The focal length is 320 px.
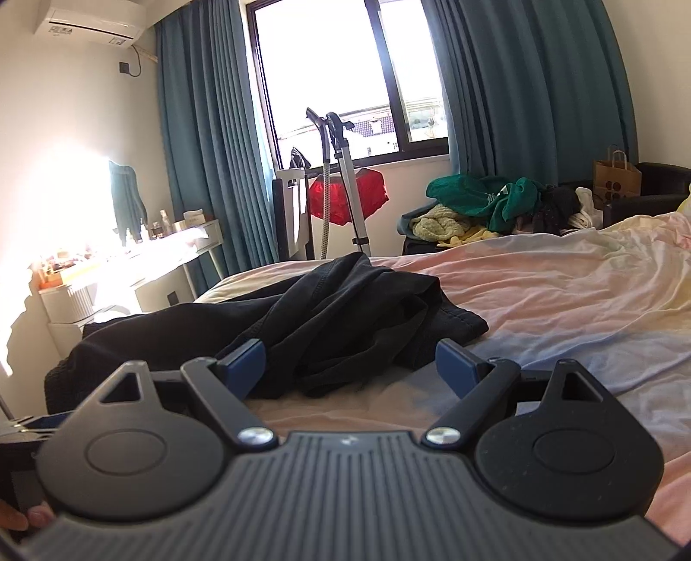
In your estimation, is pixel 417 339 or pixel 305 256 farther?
pixel 305 256

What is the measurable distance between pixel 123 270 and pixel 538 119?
2245 mm

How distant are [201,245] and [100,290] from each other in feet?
2.44

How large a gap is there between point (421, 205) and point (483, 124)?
1.972 ft

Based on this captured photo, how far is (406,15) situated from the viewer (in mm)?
1549

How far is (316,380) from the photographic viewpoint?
35.2cm

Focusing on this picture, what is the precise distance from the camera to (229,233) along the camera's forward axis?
6.619ft

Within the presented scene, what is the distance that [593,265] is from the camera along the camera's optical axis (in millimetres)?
526

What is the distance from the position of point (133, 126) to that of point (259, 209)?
3.494 feet

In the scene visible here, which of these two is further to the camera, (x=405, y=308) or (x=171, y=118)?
(x=171, y=118)

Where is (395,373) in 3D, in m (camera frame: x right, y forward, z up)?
(0.054, 0.389, -0.134)

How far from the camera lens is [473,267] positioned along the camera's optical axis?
0.63m

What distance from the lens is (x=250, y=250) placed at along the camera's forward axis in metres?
2.02

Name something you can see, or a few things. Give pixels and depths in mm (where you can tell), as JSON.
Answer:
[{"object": "red cloth", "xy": [339, 200]}, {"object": "green garment", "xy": [484, 194], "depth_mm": 1516}, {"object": "brown paper bag", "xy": [618, 177], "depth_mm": 1204}]

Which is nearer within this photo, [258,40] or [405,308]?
[405,308]

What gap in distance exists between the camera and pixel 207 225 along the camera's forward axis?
181.8cm

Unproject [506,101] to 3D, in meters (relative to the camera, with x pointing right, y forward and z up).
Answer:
(0.849, 1.459, 0.913)

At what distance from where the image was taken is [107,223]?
4.643 ft
